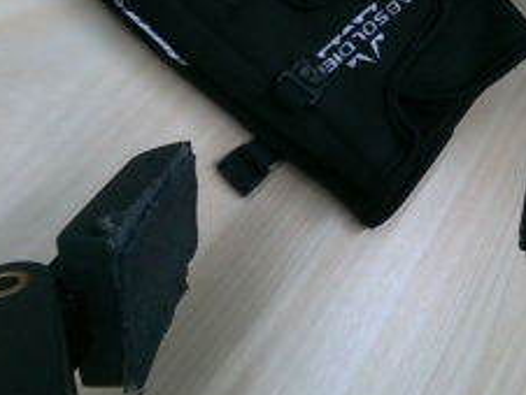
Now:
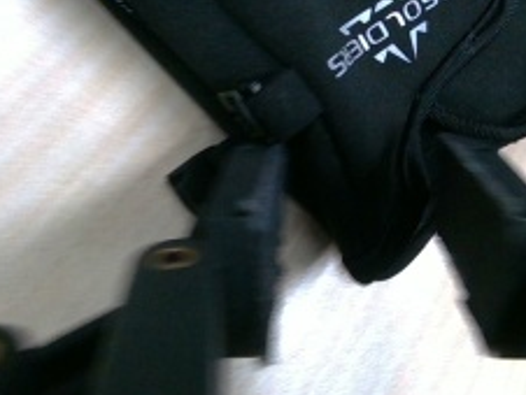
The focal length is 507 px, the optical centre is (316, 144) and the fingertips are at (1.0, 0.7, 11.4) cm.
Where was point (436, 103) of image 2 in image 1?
[402, 85]
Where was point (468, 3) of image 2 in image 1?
[413, 13]
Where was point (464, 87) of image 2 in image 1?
[422, 70]
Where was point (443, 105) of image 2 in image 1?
[408, 86]
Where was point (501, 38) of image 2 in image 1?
[445, 31]
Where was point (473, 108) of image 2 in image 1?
[432, 83]
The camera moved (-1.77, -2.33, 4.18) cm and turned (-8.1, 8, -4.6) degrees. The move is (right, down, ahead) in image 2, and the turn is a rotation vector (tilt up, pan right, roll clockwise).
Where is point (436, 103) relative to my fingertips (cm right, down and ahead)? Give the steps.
Match in image 1: (402, 85)
Lens distortion: small
With the camera's turn undone = (402, 85) rotated by (8.1, -8, 4.6) degrees = (339, 16)
Disparity in x = 339 - 436 = -97 px
Pixels from centre = 339 - 316 = 23 px
Depth = (focal length × move right - pixels from centre × move ahead) / disparity = (507 × (-1.77) - 23 × 4.18) / (-97) = (-897.39 - 96.14) / (-97) = -993.53 / (-97) = 10.2 cm
Right of the camera = (x - centre x) × depth / focal length = (436 - 316) × 10.2 / 507 = 2.4 cm
Down from the camera = (y - centre y) × depth / focal length = (103 - 144) × 10.2 / 507 = -0.8 cm
From the fingertips = (right, down, depth) - fingertips = (2.4, -0.8, 10.2) - (1.0, 0.7, 11.4) = (1.4, -1.5, -1.2) cm
Between the fingers? no
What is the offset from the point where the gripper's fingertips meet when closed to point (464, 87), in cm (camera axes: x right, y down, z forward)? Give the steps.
Match in image 1: (422, 70)
Lens distortion: small
With the camera's turn undone = (422, 70) rotated by (8.1, -8, 4.6) degrees = (360, 3)
Disparity in x = 360 - 464 = -104 px
Pixels from centre = 360 - 316 = 44 px
Depth = (focal length × move right - pixels from centre × move ahead) / disparity = (507 × (-1.77) - 44 × 4.18) / (-104) = (-897.39 - 183.92) / (-104) = -1081.31 / (-104) = 10.4 cm
Right of the camera = (x - centre x) × depth / focal length = (464 - 316) × 10.4 / 507 = 3.0 cm
Down from the camera = (y - centre y) × depth / focal length = (87 - 144) × 10.4 / 507 = -1.2 cm
From the fingertips = (right, down, depth) - fingertips = (3.0, -1.2, 10.4) - (1.0, 0.7, 11.4) = (2.0, -1.9, -1.0) cm
Between the fingers? no
